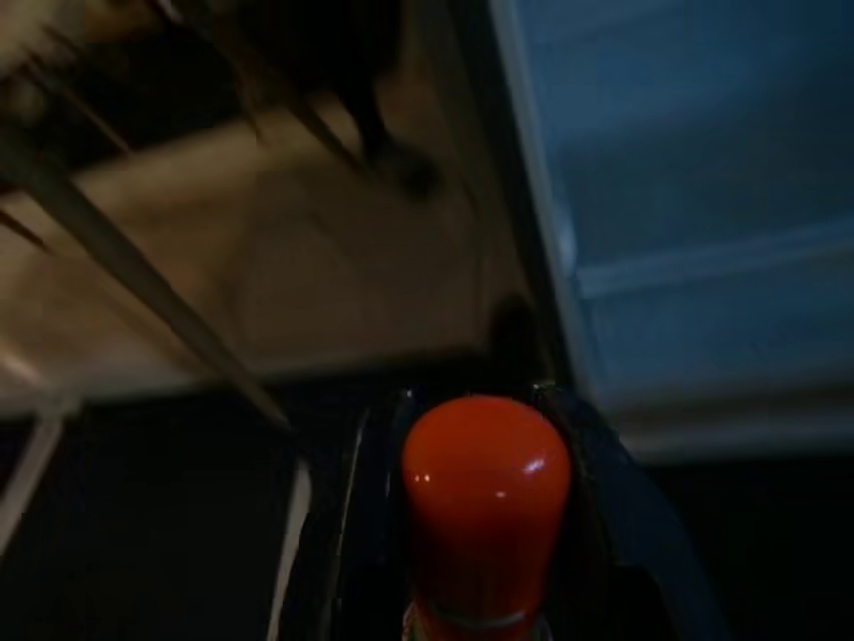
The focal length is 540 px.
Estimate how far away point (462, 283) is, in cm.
92.5
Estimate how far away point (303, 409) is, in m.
0.893
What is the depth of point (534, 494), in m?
0.070
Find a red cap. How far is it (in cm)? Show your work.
Position in the image: (485, 496)
Endpoints: (408, 518), (562, 518)
Size in the image = 562 - 408 = 154 px
True size ≈ 2.1 cm
Distance from the camera = focal length · true size / size in the image = 540 · 2.1 / 154 = 7.4 cm
